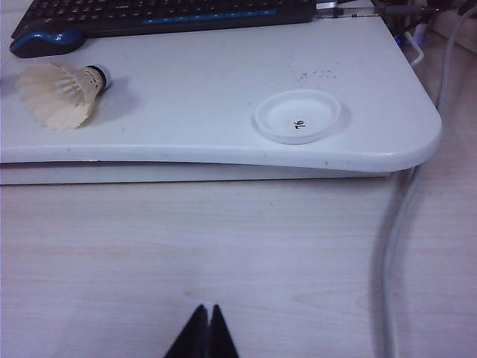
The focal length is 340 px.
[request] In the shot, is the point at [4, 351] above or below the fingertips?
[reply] Below
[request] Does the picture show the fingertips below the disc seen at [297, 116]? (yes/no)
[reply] Yes
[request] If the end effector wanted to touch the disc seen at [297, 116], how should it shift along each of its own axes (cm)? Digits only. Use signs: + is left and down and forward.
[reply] [-5.0, 2.1, 20.4]
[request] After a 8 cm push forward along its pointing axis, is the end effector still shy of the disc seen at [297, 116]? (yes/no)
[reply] Yes
